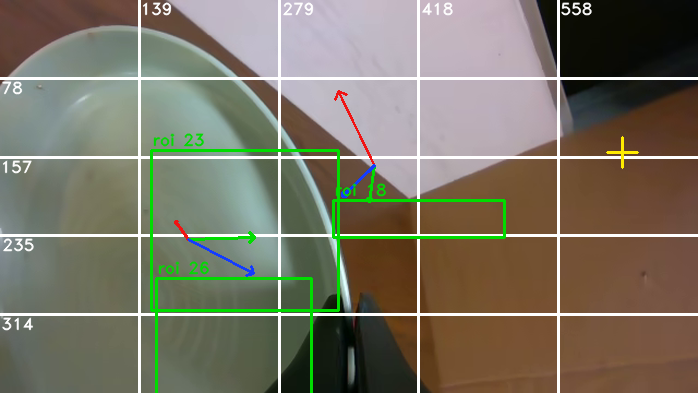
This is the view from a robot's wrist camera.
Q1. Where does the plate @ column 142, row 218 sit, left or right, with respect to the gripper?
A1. left

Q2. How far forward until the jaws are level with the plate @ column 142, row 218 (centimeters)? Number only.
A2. 4.1

